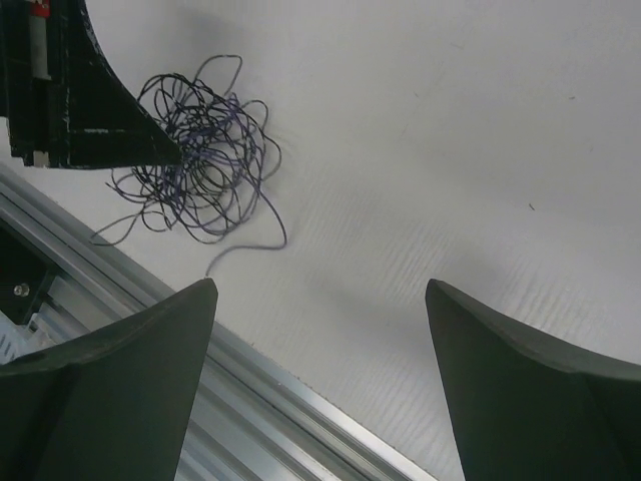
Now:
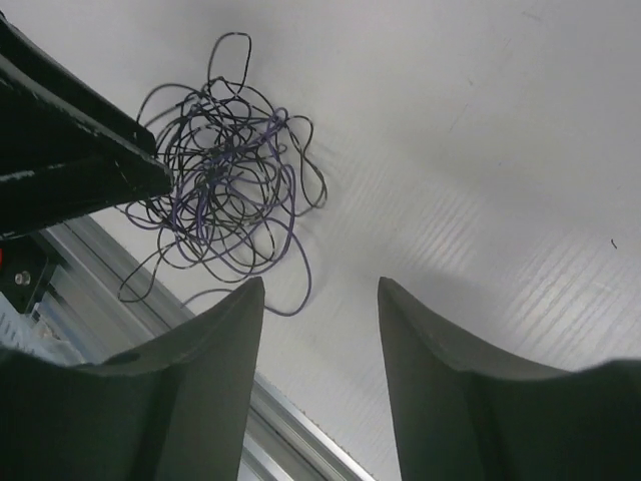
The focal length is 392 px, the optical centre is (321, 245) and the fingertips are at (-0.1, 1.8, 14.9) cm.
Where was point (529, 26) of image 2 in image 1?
[455, 52]
